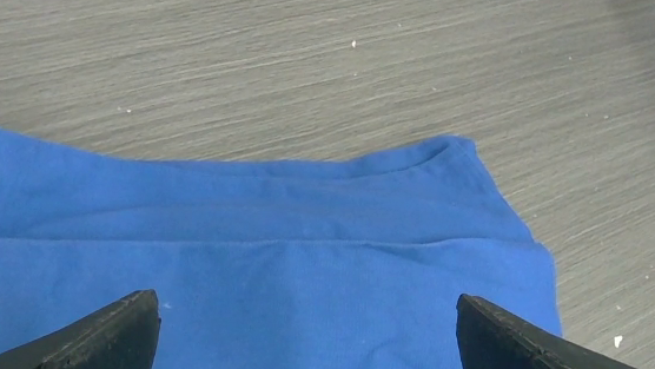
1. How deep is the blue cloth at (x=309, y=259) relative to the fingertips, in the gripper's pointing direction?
3.2 in.
